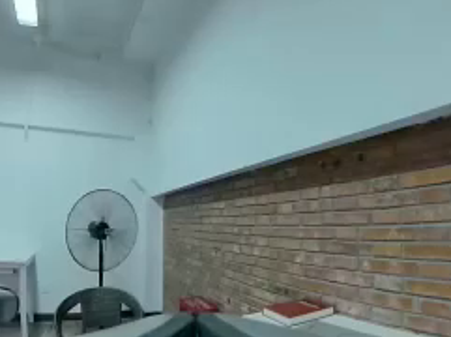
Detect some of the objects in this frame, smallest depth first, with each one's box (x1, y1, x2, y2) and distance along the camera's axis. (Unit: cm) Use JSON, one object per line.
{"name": "red book", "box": [262, 300, 333, 326], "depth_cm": 95.4}
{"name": "black standing fan", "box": [65, 189, 138, 286], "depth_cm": 244.9}

